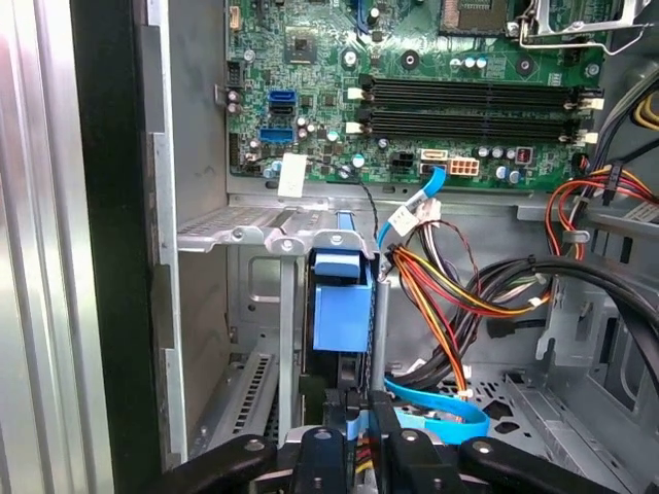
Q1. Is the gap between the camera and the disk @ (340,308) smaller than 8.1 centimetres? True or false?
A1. False.

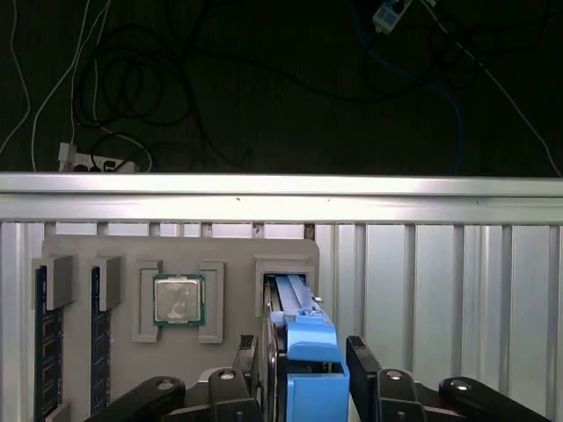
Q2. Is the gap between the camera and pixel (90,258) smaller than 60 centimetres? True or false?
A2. True.

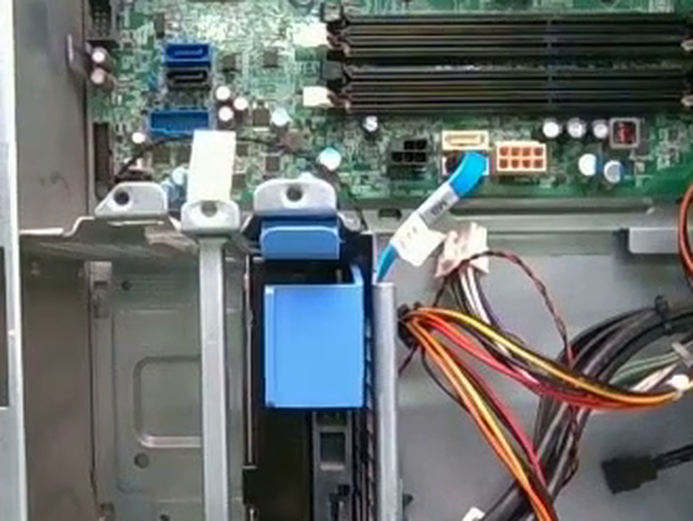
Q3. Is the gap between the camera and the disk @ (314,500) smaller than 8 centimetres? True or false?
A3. False.

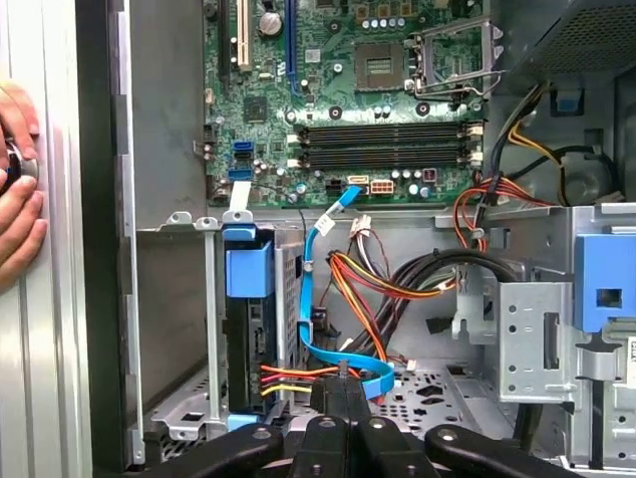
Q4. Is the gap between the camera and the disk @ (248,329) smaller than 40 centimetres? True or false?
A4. True.

